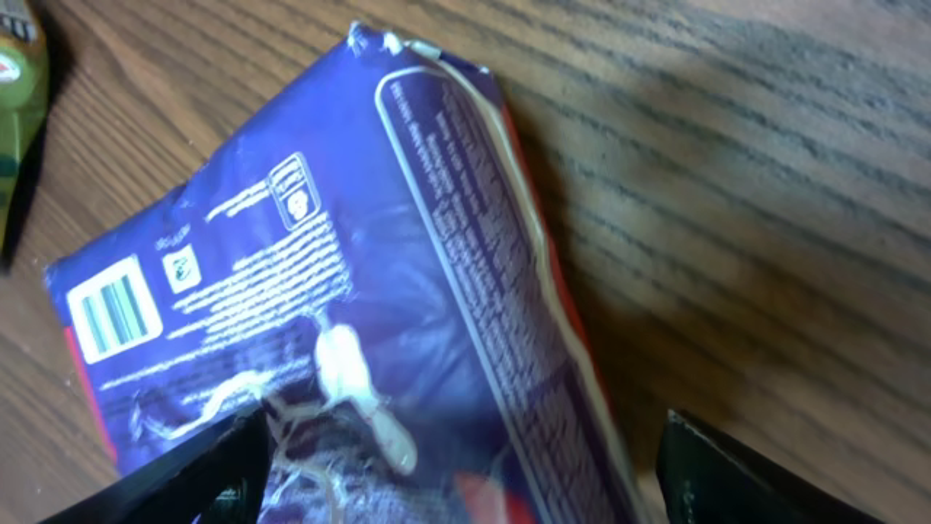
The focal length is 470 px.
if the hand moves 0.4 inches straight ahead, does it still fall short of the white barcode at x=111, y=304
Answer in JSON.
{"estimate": true}
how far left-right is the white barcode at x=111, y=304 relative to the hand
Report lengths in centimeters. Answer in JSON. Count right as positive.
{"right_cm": -8}
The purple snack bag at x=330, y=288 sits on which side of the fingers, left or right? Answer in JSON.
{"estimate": "left"}
